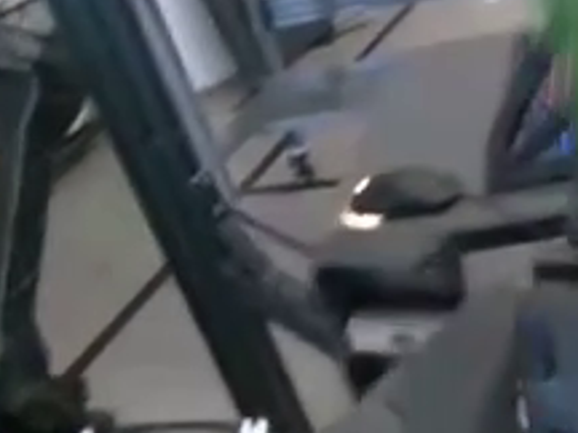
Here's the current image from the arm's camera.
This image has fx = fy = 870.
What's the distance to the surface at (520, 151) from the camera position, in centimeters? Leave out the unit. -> 91.9
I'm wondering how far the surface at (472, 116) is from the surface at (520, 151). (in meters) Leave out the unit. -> 0.149
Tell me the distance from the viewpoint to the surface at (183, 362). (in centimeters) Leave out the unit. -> 259.1
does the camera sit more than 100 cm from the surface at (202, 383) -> Yes.
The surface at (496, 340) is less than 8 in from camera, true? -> Yes.
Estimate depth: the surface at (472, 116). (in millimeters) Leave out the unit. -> 1056
